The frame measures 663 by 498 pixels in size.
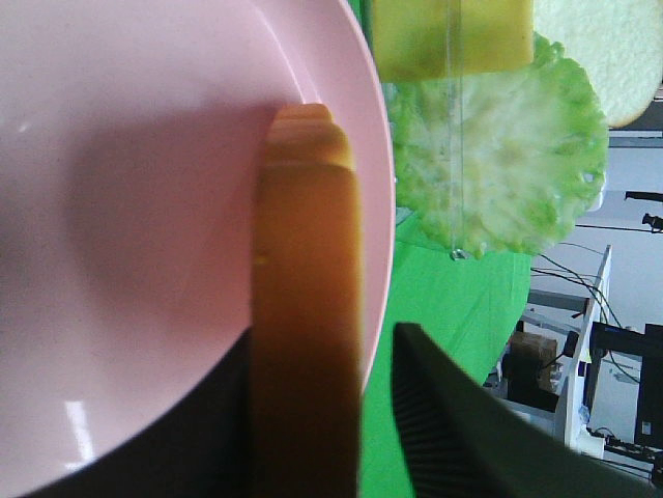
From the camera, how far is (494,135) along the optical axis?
0.236 meters

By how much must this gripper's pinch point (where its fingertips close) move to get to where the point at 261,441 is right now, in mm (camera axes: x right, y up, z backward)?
(-10, -1, 41)

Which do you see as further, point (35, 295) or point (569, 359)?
point (569, 359)

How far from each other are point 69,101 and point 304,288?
0.282 ft

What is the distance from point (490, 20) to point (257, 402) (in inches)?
7.84

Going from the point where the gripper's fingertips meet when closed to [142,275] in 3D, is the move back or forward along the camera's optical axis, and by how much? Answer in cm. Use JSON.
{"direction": "forward", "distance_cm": 2.9}

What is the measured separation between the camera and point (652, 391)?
1732mm

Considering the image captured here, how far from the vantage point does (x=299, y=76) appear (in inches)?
7.54

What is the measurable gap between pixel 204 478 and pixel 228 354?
0.039 metres

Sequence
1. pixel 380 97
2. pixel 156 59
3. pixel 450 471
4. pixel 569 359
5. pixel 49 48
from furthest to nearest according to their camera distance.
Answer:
1. pixel 569 359
2. pixel 380 97
3. pixel 156 59
4. pixel 49 48
5. pixel 450 471

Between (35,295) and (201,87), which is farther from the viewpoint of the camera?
(201,87)

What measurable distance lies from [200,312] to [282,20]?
10.3 cm

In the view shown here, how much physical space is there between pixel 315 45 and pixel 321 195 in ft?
0.399

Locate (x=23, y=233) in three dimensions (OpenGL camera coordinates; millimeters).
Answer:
(-72, -2, -121)

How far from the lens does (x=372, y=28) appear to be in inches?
10.17

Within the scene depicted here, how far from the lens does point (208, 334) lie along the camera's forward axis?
175mm

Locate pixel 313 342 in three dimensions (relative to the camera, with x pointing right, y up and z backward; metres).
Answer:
(-0.002, -0.018, -0.078)

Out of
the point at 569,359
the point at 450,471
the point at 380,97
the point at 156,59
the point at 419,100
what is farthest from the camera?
the point at 569,359

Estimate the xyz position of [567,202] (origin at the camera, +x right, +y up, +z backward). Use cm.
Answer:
(10.5, 1.0, -22.7)

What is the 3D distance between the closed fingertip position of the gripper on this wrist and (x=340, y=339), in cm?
4.5

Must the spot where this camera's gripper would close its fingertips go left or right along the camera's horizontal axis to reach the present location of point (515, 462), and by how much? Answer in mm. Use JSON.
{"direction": "right", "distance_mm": 24}

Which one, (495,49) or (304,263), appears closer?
(304,263)

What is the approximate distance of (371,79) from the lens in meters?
0.201

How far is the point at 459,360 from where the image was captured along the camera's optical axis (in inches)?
17.90

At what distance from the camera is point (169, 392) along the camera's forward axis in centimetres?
16.4

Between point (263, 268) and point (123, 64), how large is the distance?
0.088 m

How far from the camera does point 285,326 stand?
3.07 inches
